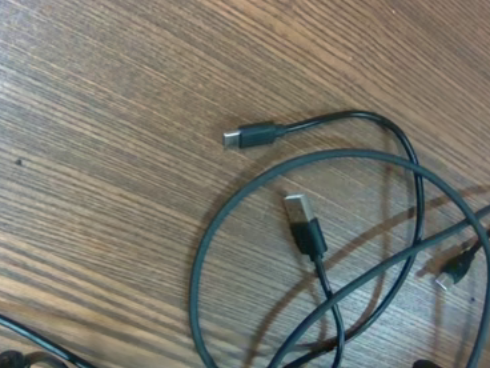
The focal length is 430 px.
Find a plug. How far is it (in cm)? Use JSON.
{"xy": [253, 135], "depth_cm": 18.8}
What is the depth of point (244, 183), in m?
0.194
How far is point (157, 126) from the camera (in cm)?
17.9
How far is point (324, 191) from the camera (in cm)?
20.8
